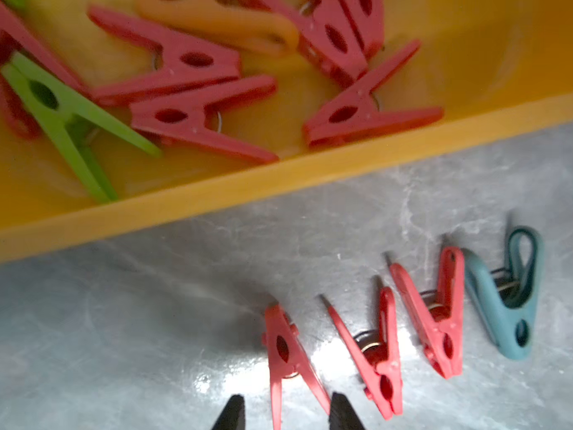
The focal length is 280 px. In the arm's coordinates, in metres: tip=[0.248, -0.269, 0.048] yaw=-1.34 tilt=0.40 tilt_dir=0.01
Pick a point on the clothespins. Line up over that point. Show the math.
Clothespins: at (377, 345)
Going straight down, the gripper lands at: (287, 368)
Gap right in the image ≈ 0.043 m
Gap up in the image ≈ 0.004 m
Image right, in the arm's axes = (cos(yaw), sin(yaw)) = (cos(-1.34), sin(-1.34)) = (0.229, -0.973)
Image up, in the arm's axes = (-sin(yaw), cos(yaw)) = (0.973, 0.229)
Move = gap right × image right + gap up × image up = 0.043 × (0.229, -0.973) + 0.004 × (0.973, 0.229) = (0.014, -0.041) m
New position = tip + move = (0.248, -0.269) + (0.014, -0.041) = (0.262, -0.310) m
Length of the move = √(0.014² + (-0.041)²) = 0.043 m
Lined up before moving (within 0.02 m)? 0.043 ≥ 0.02, so no
